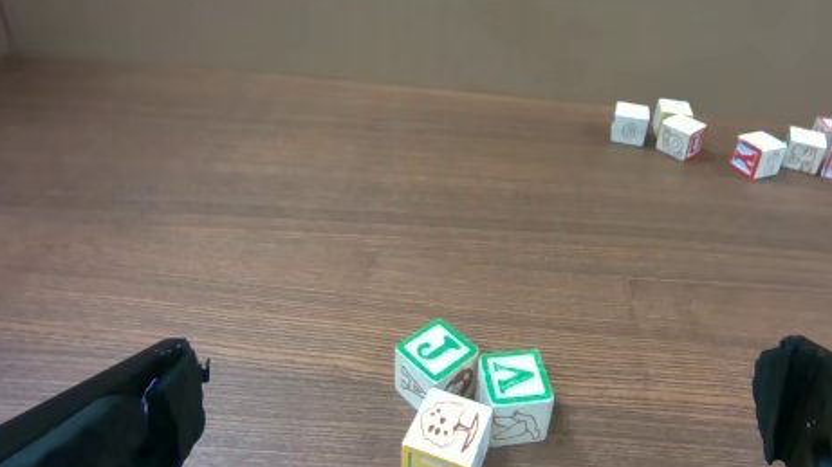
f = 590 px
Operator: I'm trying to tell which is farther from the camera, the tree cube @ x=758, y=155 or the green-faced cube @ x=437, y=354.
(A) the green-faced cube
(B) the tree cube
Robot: B
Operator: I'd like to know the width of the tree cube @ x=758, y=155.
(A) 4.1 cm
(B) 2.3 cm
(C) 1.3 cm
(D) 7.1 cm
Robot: A
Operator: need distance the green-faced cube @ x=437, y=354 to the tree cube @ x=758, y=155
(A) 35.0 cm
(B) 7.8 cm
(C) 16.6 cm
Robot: A
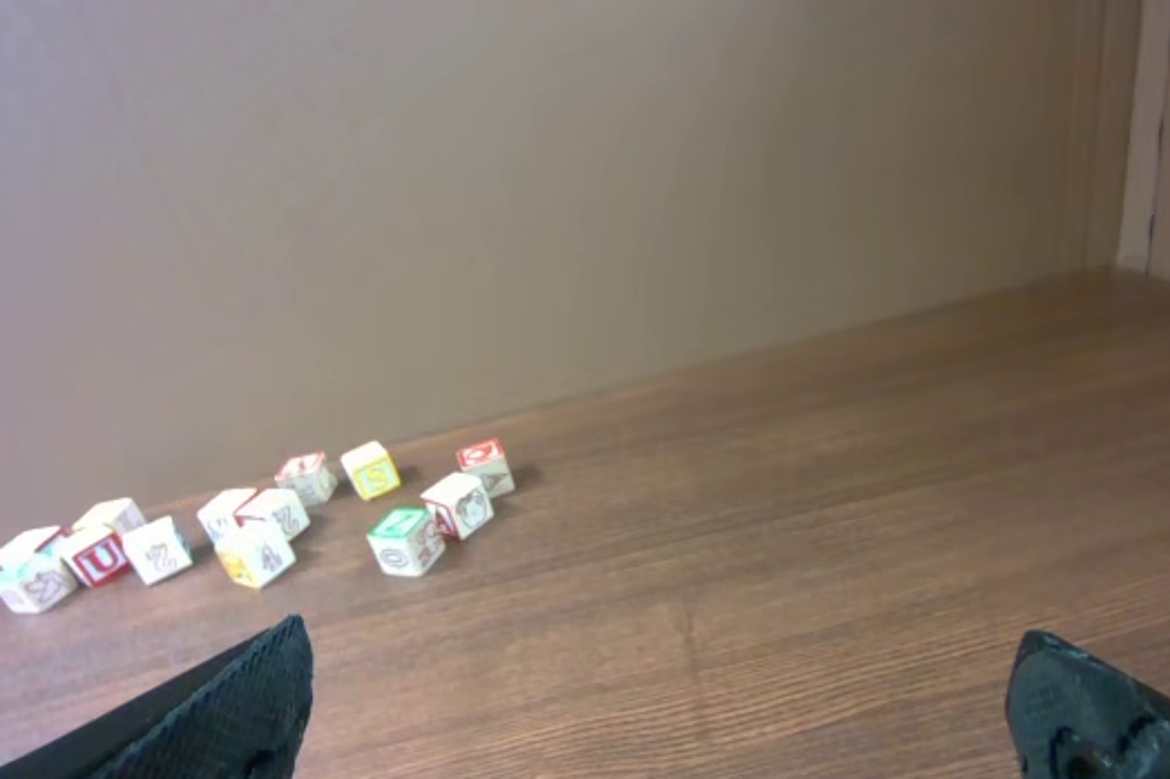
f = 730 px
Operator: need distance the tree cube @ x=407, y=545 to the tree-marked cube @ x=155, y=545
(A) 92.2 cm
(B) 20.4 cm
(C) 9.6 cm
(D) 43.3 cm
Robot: B
